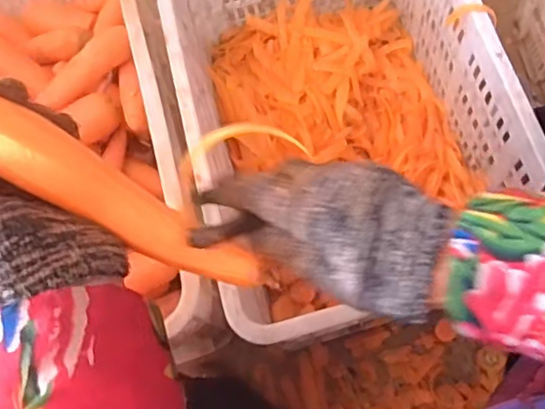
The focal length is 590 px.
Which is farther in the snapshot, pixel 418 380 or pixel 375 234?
pixel 418 380

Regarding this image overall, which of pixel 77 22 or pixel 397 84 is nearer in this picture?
pixel 77 22

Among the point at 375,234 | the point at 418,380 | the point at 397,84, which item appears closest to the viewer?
the point at 375,234

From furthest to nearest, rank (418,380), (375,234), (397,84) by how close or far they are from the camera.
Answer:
(397,84)
(418,380)
(375,234)

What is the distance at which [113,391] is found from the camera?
0.28m

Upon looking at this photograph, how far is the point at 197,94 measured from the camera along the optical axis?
26.20 inches

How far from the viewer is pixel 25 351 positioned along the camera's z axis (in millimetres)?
278

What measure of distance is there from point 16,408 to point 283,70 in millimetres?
650

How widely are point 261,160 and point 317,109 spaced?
11.2cm

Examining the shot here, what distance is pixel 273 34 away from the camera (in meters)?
0.87

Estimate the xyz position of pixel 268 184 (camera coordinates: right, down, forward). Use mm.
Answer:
(-1, -12, 324)

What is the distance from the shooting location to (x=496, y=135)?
0.67m

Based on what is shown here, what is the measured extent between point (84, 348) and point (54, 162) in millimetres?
94

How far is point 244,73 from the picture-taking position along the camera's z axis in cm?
86.9

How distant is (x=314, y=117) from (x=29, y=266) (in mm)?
572

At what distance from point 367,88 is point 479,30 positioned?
0.900 feet

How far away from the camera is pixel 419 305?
0.31m

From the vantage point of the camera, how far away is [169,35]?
2.204 feet

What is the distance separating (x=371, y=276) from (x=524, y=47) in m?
0.73

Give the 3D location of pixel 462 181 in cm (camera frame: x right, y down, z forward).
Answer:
(26.0, -3.3, 78.7)

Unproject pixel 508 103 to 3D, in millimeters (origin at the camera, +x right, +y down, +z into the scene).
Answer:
(255, -110, 612)

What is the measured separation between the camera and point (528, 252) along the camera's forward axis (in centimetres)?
28.2

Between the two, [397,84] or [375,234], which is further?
[397,84]
